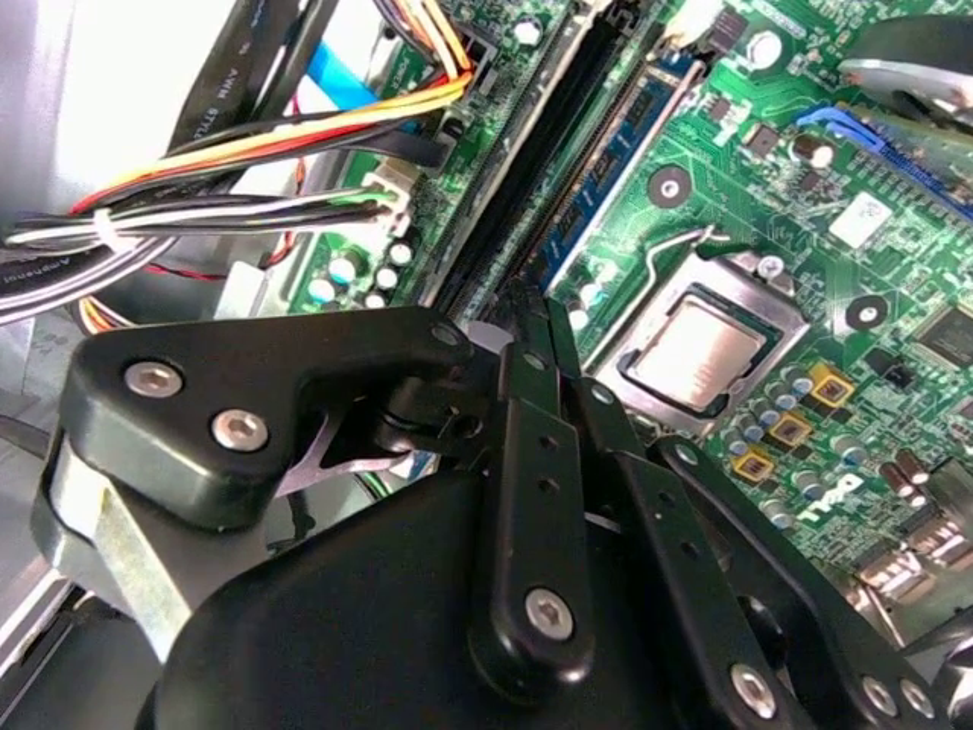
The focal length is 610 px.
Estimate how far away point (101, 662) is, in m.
0.212
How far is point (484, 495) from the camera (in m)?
0.087
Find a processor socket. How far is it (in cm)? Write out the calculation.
Location: (701, 342)
Opposite edges: (636, 411), (760, 281)
Size in pixels = sqrt((760 - 636)**2 + (411 - 281)**2) = 180 px
Actual size ~ 5.6 cm
Depth = focal length * actual size / size in pixels = 610 * 5.6 / 180 = 19.0 cm
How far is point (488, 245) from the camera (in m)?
0.176
